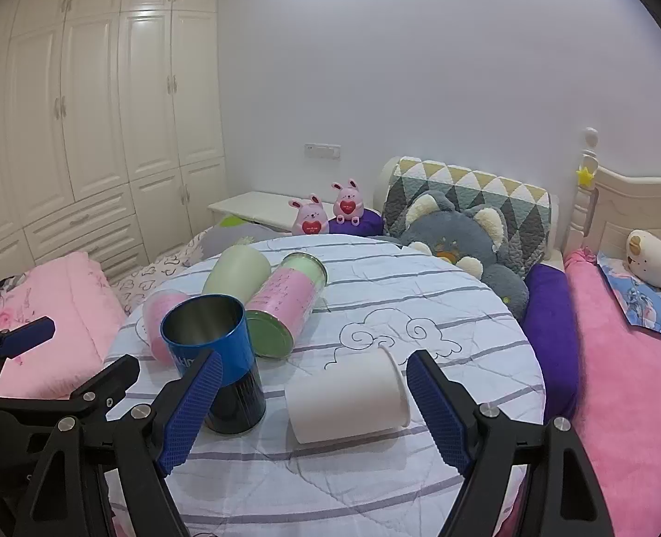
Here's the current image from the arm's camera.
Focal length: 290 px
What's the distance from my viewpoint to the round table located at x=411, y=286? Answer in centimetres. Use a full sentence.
The z-distance from the camera to the round table located at x=411, y=286 is 41.7cm.

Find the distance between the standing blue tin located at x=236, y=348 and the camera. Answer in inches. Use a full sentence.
In camera coordinates, the standing blue tin located at x=236, y=348 has a depth of 7.1in.

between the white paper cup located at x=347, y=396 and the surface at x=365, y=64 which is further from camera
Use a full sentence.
Of the white paper cup located at x=347, y=396 and the surface at x=365, y=64, the more distant from the viewpoint is the surface at x=365, y=64.

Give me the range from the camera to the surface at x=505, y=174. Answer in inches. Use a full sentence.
From the lens, the surface at x=505, y=174 is about 38.3in away.

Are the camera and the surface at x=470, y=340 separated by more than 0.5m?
No

